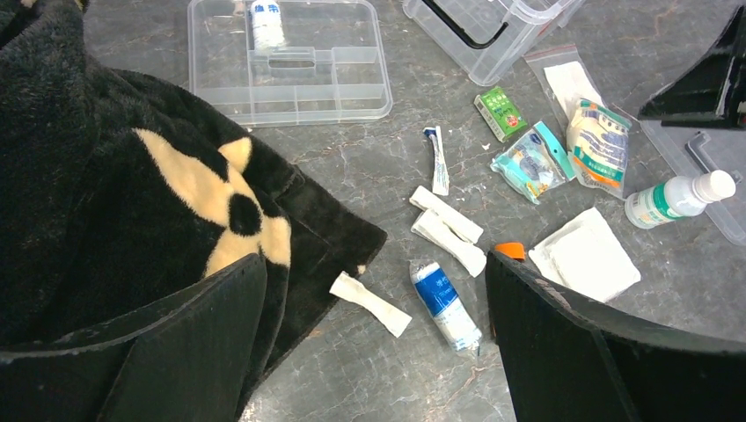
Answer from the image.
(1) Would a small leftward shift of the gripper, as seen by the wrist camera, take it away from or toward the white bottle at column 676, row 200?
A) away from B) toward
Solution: A
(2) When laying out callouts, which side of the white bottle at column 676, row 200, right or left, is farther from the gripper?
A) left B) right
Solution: B
